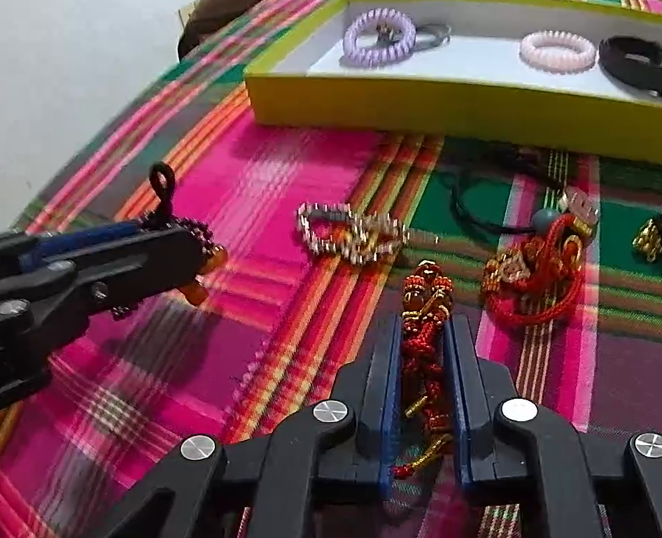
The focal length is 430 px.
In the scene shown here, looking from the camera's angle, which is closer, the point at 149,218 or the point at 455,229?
the point at 149,218

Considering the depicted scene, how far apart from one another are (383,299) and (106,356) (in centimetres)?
11.9

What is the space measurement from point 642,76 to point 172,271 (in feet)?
0.85

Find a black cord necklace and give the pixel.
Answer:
[492, 198]

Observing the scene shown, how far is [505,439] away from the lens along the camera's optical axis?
0.240 ft

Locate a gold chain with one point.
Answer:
(352, 233)

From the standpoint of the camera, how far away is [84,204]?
9.30 inches

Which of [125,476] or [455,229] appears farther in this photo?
[455,229]

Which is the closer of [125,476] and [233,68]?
[125,476]

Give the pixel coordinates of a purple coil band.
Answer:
[379, 37]

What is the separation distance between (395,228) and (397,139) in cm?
6.3

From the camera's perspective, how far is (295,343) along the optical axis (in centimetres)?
14.8

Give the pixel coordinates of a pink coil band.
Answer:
(556, 51)

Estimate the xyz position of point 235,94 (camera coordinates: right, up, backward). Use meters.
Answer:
(-0.070, 0.117, -0.277)

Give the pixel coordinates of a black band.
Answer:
(645,65)

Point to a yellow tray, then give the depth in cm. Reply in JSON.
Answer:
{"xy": [492, 110], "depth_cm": 17.4}

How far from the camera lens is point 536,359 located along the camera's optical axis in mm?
122

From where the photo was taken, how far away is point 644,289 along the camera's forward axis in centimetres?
12.4

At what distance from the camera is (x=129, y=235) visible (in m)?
0.13

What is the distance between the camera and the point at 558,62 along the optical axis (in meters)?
0.21

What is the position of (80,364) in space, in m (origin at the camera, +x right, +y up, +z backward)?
(-0.110, -0.043, -0.162)

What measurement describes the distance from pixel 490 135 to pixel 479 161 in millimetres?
16

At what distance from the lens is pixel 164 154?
0.25 metres
